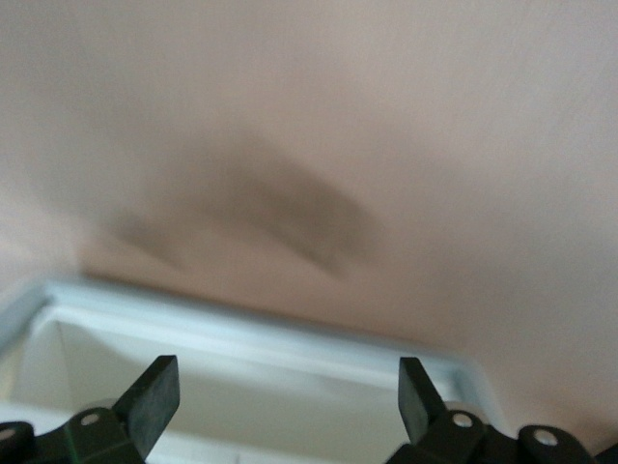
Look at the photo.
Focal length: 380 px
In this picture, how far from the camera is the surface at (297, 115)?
approx. 17.8 centimetres
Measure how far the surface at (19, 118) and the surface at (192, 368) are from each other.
approx. 17.2 centimetres
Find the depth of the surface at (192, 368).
approx. 24.4 centimetres
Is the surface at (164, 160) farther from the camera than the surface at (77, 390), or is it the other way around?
the surface at (77, 390)
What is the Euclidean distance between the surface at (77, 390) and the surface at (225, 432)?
approx. 10.7 centimetres
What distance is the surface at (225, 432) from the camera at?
approx. 27.9 centimetres
